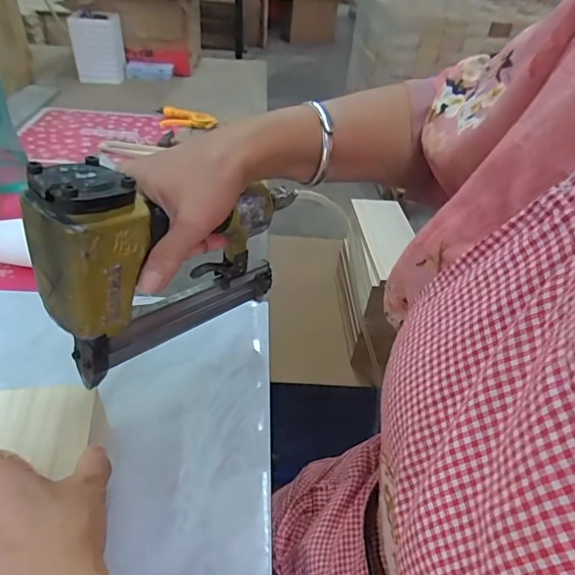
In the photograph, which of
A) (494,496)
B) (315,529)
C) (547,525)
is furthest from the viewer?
(315,529)

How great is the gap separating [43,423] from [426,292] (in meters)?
0.291

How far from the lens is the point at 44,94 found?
3.573 feet

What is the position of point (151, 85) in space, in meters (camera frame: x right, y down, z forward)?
(-0.384, -0.568, 1.279)

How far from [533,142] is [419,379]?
117 millimetres

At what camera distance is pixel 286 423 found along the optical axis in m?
0.844

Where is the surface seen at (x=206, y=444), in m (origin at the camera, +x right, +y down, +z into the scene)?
(-0.074, 0.142, 0.392)

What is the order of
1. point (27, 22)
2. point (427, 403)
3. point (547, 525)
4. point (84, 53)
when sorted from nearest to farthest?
point (547, 525), point (427, 403), point (84, 53), point (27, 22)

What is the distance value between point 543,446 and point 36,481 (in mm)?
254

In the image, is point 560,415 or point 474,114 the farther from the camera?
point 474,114

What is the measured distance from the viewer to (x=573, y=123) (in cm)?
19.2

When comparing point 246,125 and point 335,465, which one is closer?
point 246,125

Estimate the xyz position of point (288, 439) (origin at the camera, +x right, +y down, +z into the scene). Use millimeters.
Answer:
(2, 291, 837)

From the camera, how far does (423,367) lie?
20.8cm

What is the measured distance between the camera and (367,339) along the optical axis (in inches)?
32.00

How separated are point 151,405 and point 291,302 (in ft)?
2.263

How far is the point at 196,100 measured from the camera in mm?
1359

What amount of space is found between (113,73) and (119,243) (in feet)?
3.867

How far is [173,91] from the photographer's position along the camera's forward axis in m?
1.311

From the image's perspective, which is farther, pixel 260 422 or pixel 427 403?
pixel 260 422

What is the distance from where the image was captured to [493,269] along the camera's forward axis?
7.86 inches

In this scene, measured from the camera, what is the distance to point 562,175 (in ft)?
0.636

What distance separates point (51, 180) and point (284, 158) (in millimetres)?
159
